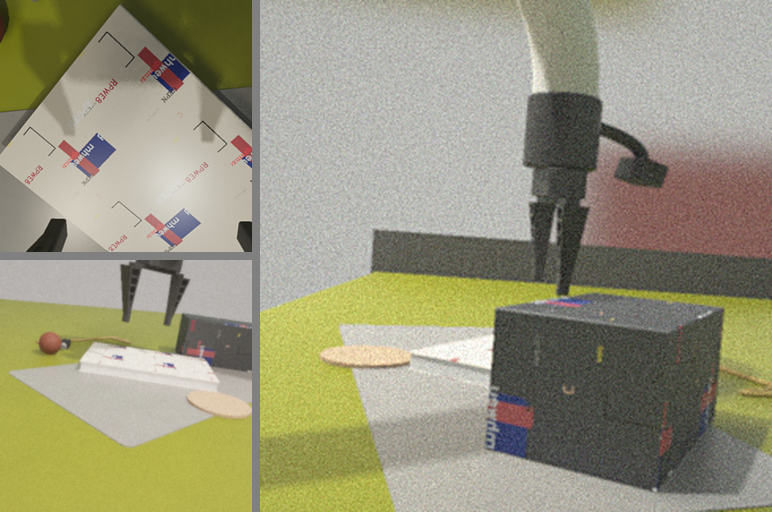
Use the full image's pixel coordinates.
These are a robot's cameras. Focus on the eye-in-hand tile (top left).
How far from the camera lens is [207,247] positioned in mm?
199

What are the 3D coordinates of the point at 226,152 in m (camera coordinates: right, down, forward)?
(0.072, 0.019, 0.178)

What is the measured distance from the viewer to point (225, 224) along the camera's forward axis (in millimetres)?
193

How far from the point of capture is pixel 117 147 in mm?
183

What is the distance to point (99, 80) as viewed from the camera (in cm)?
17.1

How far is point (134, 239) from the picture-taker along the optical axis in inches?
7.98

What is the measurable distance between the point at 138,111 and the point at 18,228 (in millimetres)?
161

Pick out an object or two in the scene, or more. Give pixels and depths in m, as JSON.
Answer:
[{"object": "book", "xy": [148, 153], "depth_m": 0.182}]

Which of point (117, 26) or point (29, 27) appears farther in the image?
point (29, 27)

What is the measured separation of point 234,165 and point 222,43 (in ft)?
0.287

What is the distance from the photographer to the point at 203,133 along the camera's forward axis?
0.175 m

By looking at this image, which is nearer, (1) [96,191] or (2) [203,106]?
(2) [203,106]

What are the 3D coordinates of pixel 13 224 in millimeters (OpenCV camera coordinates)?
(-104, 91, 228)

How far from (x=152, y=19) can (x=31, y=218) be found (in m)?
0.197

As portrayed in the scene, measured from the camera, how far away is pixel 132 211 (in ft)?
0.643

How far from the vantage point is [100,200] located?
0.642 feet

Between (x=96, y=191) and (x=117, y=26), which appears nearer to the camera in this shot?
(x=117, y=26)

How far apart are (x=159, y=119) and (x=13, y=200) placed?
15.1cm
